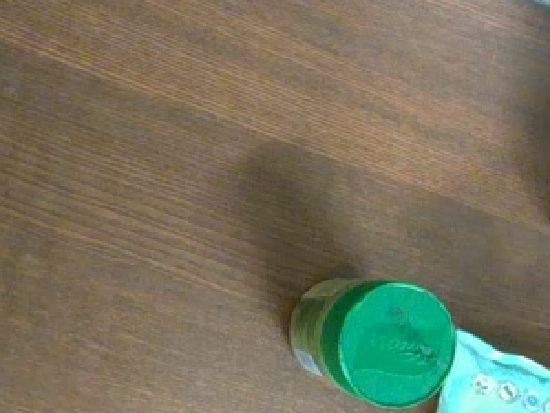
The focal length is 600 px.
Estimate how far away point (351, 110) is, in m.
0.388
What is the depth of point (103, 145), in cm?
36.4
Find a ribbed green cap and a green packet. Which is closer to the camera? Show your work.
Ribbed green cap: at (390, 331), depth ≈ 30.4 cm
Green packet: at (503, 395), depth ≈ 37.5 cm
Compare the depths: 30.4 < 37.5
Closer: ribbed green cap
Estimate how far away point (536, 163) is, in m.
0.409
